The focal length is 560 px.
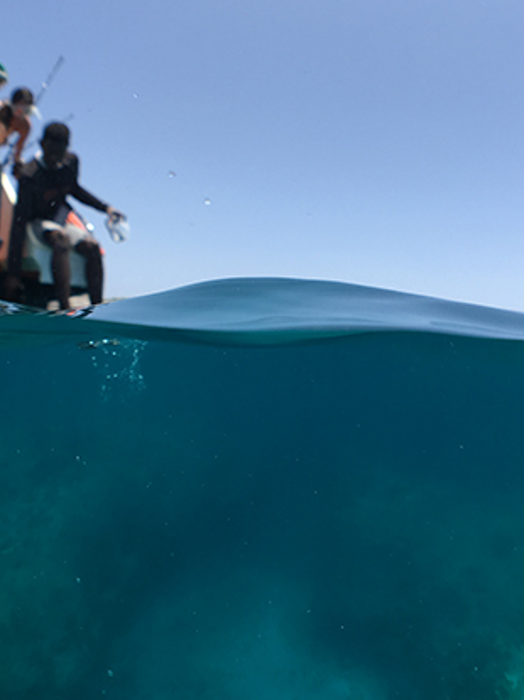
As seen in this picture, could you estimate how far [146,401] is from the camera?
9033 mm

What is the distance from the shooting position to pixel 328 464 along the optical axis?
7.92 meters

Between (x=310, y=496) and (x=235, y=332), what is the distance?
285 centimetres

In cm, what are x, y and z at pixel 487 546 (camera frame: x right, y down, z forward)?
(269, 233, 683)

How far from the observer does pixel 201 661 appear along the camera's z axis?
5.85 meters

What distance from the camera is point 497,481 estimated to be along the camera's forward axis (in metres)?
7.03

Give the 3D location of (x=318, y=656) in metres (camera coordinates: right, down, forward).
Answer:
(0.53, 2.86, 5.47)

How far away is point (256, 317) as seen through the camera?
695cm

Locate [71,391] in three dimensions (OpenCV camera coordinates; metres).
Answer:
(-3.01, 0.64, 9.05)

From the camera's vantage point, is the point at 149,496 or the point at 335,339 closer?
the point at 335,339

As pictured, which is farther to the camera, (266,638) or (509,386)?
(509,386)

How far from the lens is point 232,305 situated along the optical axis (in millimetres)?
7403

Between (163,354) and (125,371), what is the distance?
42.1 inches

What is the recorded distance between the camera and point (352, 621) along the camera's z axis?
5.94m

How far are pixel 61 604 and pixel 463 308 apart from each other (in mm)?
6426

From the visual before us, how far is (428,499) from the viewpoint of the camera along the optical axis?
7.52 meters

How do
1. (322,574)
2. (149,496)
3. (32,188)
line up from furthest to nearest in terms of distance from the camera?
(149,496) > (322,574) > (32,188)

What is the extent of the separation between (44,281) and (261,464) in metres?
4.33

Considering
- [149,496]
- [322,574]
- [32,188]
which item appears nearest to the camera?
[32,188]

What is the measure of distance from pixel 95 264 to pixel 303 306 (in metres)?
2.96

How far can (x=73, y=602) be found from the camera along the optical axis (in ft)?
22.9

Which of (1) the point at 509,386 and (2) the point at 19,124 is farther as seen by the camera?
(1) the point at 509,386

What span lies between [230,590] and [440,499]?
284 centimetres
